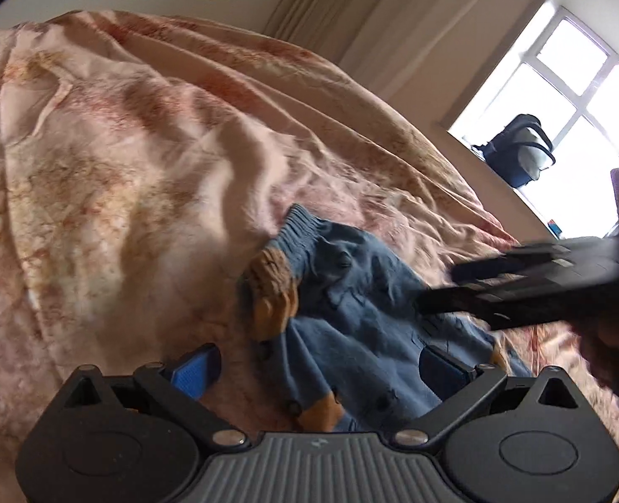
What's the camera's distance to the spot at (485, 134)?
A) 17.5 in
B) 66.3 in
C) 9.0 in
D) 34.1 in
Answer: B)
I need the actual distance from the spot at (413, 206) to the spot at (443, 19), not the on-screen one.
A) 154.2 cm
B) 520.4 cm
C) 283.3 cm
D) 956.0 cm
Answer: A)
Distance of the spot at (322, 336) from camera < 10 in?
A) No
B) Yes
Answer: B)
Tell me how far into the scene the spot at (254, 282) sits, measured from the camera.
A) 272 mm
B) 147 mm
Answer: B)
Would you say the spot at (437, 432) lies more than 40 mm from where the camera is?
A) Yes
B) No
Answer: A)
